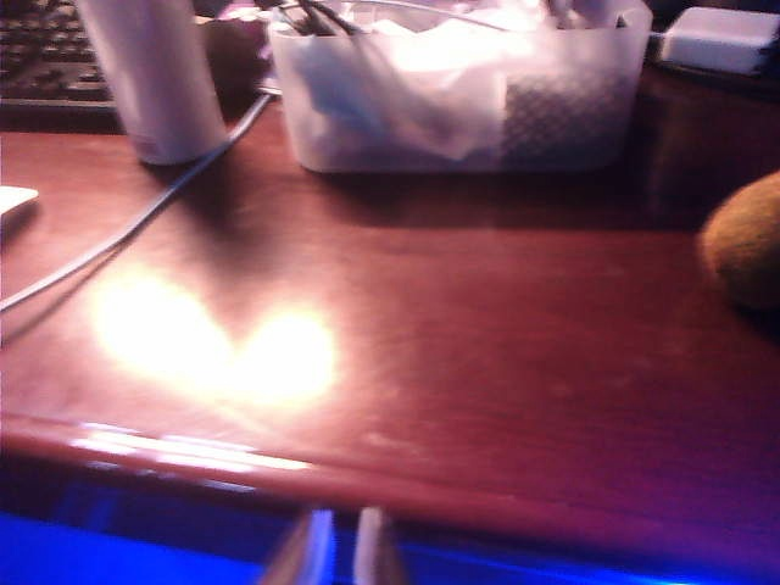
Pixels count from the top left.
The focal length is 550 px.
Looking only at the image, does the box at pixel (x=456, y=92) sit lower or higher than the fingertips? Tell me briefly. In the image, the box at pixel (x=456, y=92) appears higher than the fingertips.
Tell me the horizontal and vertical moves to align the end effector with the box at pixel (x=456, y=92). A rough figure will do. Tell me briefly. Just 4 centimeters right and 3 centimeters up.
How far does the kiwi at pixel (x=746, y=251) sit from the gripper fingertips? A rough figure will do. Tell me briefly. My estimate: 21 centimeters.
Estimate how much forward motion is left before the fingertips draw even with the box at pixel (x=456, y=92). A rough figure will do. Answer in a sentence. The box at pixel (x=456, y=92) is 28 centimeters ahead.
